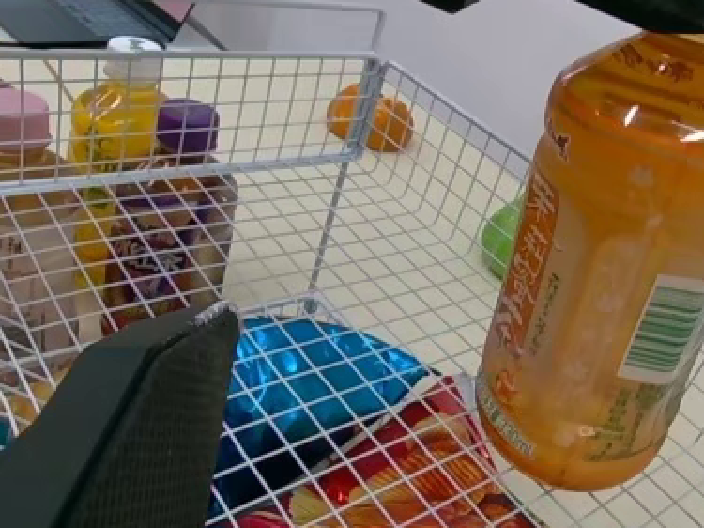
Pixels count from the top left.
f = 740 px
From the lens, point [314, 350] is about 14 in away.
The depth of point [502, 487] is 12 in.
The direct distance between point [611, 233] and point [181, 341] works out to 4 in.
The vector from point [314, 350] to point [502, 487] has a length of 4 in.
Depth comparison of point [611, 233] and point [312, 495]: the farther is point [312, 495].
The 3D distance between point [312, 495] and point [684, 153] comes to 9 in.
